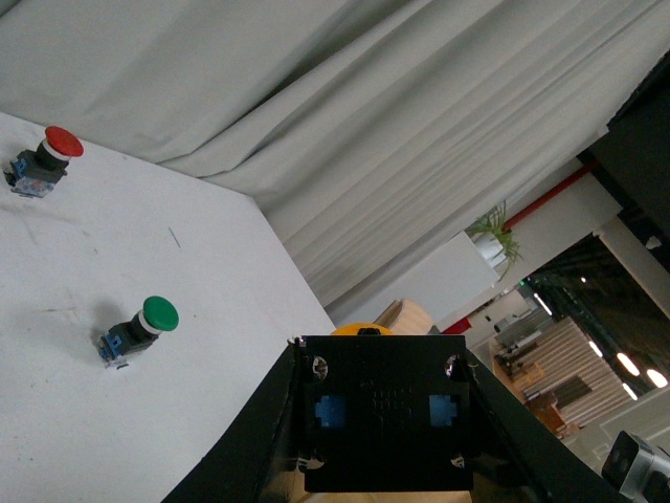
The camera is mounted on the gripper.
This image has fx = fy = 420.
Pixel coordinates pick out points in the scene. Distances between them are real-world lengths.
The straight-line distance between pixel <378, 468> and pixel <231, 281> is 62.5 cm.
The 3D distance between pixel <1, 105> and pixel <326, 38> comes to 43.5 cm.
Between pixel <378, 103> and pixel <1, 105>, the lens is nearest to pixel <1, 105>.
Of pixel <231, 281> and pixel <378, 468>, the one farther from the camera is pixel <231, 281>.
